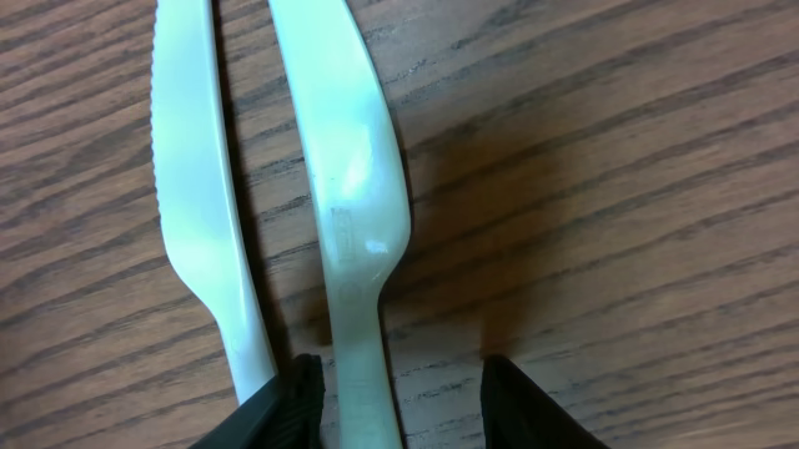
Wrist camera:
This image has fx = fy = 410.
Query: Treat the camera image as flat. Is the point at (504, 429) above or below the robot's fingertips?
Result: below
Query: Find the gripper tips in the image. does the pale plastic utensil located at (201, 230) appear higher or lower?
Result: higher
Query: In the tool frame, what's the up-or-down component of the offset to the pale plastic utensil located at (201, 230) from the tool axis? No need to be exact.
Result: up: 3cm
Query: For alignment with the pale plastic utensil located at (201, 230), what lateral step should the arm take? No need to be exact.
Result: left: 5cm
